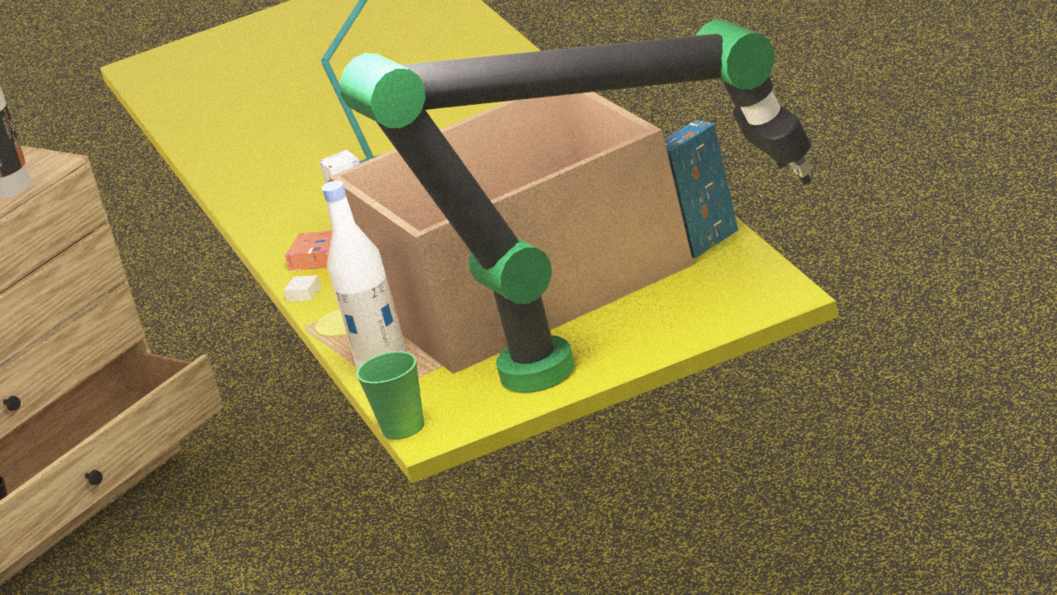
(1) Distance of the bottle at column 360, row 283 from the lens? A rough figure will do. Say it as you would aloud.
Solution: Four hundred sixty-six centimetres
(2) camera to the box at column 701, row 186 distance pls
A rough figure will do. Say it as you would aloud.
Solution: Four hundred eighty-four centimetres
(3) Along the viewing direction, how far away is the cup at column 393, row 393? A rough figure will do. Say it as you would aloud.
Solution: Four hundred fifty-three centimetres
